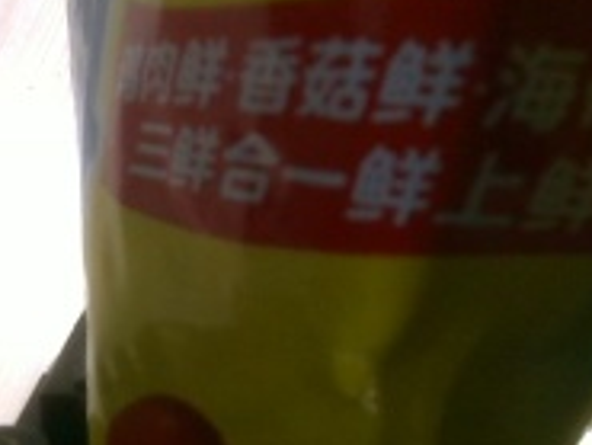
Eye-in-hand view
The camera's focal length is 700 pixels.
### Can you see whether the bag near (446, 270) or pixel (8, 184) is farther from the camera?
The more distant is pixel (8, 184).

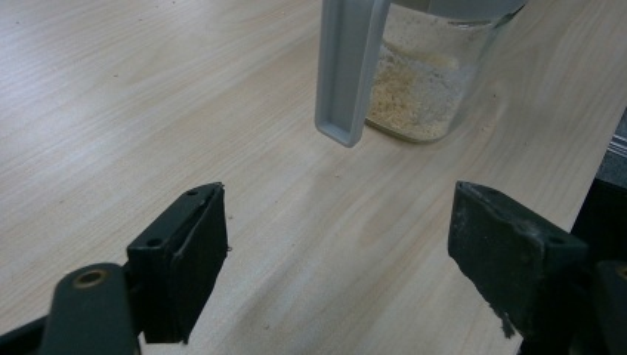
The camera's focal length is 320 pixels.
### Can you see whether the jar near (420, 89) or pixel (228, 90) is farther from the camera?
The more distant is pixel (228, 90).

